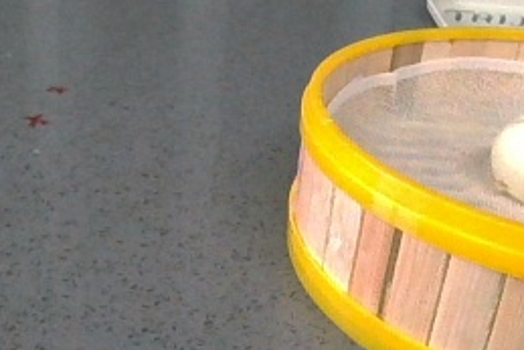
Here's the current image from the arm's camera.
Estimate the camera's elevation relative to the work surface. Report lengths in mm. 178
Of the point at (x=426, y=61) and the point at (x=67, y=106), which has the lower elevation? point at (x=67, y=106)
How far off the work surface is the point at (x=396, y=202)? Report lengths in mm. 59
